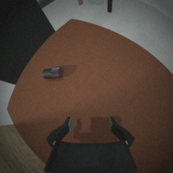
1. What's the depth of the battery at (53, 73) in this frame (m)? Format: JSON
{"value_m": 0.216}
2. am i right that the point at (33, 108) is further from camera than the point at (19, 140)
Format: JSON
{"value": false}
3. The point at (5, 74) — depth (m)? Format: JSON
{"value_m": 0.412}
4. How big is the depth gap between the point at (2, 90) and the point at (26, 32) (m)? Format: JSON
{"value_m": 1.046}
5. What's the depth of the point at (101, 133) in this frame (m)? Format: JSON
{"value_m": 0.192}
